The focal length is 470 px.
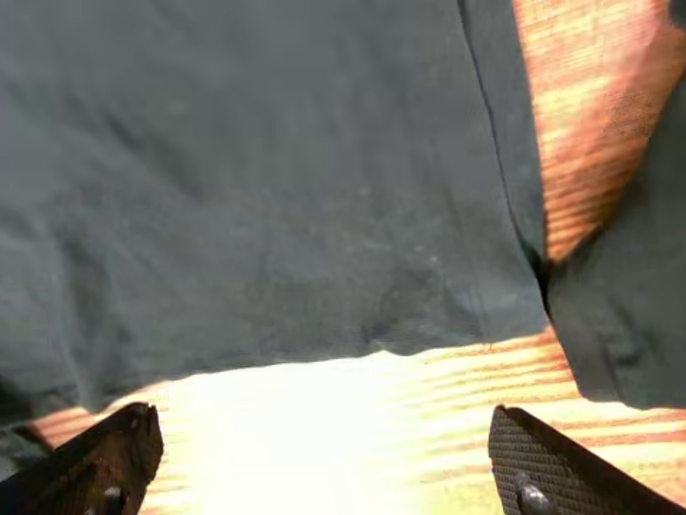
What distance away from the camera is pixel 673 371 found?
17.8 cm

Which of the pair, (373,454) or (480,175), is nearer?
(480,175)

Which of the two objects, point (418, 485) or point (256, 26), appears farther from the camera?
point (418, 485)

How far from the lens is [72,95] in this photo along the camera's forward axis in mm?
194

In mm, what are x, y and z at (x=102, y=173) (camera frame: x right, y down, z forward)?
(-111, -38, 208)

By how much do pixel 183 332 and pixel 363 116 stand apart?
143 millimetres

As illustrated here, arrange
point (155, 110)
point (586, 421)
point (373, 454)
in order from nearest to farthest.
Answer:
point (155, 110) < point (586, 421) < point (373, 454)

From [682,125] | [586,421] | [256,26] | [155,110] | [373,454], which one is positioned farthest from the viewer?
[373,454]

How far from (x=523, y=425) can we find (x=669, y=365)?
130 millimetres

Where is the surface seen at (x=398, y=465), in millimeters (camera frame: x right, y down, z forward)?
(29, 110, 246)

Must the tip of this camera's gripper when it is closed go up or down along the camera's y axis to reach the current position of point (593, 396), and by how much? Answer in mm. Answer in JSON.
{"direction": "down", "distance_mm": 23}

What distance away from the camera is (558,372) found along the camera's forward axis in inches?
8.08

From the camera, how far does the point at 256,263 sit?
8.34 inches

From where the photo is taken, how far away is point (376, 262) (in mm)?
200

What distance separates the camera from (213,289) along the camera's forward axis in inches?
8.77

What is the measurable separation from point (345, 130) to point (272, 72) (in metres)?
0.036

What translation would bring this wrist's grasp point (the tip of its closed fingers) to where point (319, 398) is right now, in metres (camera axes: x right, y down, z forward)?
(-0.008, 0.037, 0.142)

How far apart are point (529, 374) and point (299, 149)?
14.0cm

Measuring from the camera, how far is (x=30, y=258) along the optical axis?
0.237 meters

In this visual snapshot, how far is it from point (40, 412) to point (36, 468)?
281 mm

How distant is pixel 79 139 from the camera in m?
0.202

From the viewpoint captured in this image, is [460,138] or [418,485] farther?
[418,485]

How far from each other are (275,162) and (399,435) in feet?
0.489

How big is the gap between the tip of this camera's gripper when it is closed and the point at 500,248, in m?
0.119

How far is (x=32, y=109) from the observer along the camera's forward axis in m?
0.200

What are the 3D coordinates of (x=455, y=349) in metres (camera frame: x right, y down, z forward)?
(0.050, 0.041, 0.210)

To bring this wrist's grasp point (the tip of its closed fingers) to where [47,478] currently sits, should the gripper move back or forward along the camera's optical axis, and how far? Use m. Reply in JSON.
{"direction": "back", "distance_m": 0.035}
